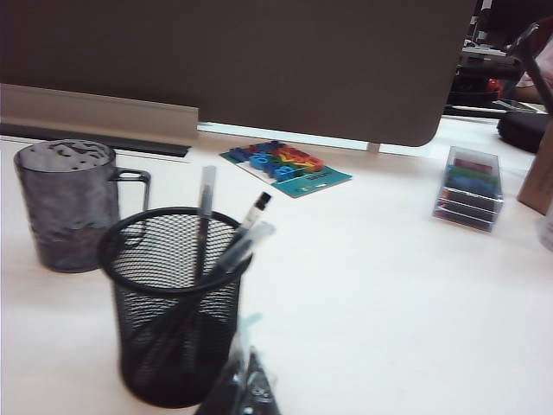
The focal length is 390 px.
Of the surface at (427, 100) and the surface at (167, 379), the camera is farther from the surface at (427, 100).
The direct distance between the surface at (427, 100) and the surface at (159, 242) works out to 567 millimetres.
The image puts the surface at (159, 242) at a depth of 276 millimetres.
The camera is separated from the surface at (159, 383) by 241 millimetres.
